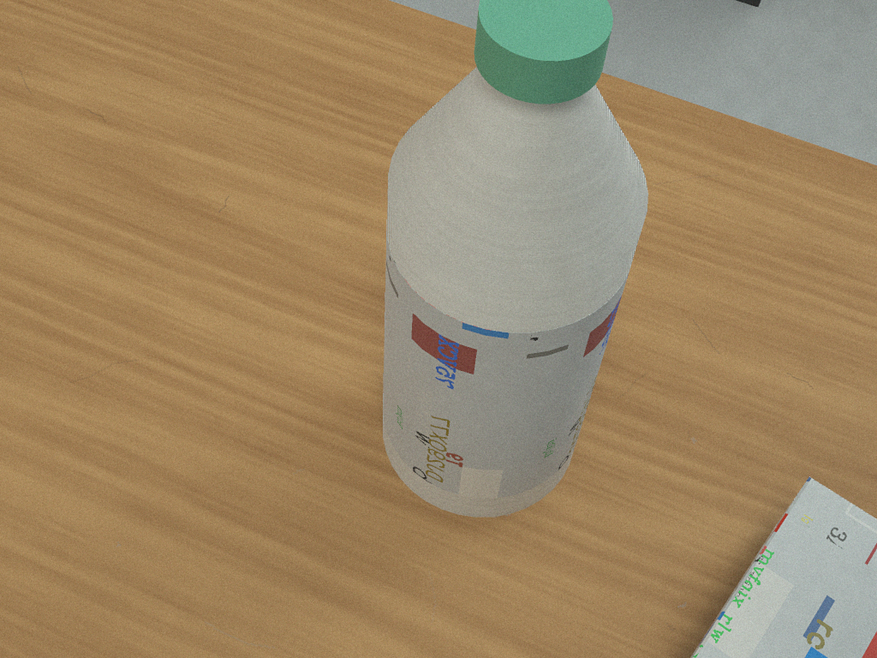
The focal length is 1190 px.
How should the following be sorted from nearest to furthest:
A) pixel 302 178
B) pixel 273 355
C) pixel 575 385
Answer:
pixel 575 385
pixel 273 355
pixel 302 178

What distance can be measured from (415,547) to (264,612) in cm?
5.4

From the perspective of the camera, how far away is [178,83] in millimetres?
508

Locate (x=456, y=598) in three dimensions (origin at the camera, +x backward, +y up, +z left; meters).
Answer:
(-0.387, -0.088, -0.006)

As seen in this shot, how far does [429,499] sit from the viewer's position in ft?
1.322

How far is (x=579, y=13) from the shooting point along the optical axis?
264mm

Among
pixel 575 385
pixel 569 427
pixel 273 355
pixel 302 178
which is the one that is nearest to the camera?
pixel 575 385

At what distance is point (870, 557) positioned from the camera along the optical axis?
0.361 m

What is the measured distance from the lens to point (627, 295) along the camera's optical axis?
0.458 meters

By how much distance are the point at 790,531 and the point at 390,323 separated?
0.139m

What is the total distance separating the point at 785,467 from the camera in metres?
0.420

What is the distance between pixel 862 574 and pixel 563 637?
0.094 m

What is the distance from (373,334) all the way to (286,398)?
0.137ft

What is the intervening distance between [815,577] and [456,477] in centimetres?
11.4

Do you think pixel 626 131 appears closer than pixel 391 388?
No

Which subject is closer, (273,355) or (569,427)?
(569,427)

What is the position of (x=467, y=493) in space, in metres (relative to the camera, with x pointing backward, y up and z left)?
(-0.389, -0.054, -0.009)

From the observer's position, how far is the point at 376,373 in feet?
1.420

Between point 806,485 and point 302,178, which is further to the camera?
point 302,178

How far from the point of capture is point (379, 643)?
37.7 centimetres

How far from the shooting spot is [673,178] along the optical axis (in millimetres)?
492

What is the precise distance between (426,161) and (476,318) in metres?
0.042

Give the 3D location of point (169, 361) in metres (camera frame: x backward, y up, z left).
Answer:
(-0.431, -0.012, 0.098)
